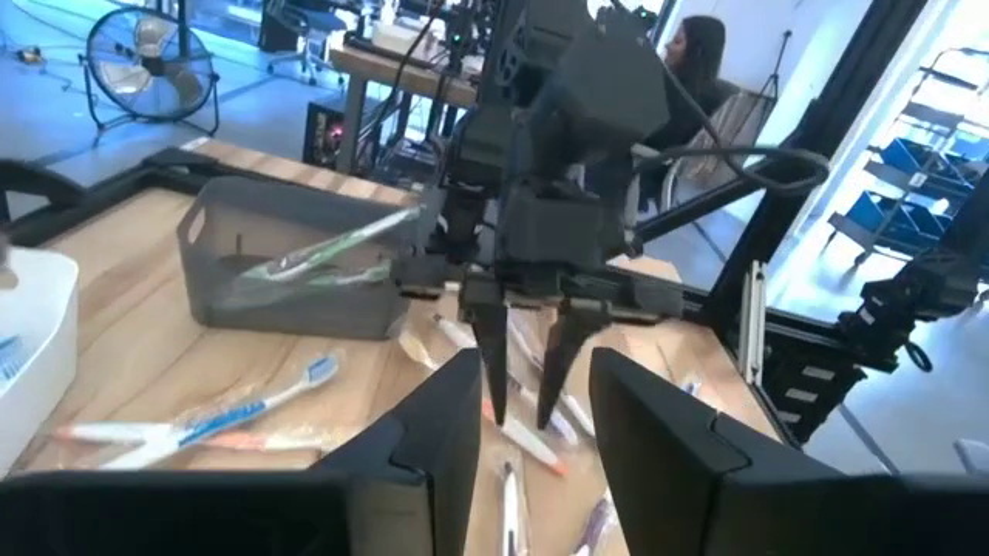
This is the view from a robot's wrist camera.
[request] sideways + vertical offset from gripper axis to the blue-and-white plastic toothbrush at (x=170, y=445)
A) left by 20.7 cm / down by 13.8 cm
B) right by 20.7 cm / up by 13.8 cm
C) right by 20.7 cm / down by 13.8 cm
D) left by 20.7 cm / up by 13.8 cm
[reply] A) left by 20.7 cm / down by 13.8 cm
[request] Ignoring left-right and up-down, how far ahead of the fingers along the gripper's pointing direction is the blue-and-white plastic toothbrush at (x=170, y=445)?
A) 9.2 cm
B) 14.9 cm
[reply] B) 14.9 cm
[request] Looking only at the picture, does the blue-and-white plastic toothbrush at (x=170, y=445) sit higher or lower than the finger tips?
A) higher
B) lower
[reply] B) lower
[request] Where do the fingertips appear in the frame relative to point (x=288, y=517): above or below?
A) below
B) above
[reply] B) above
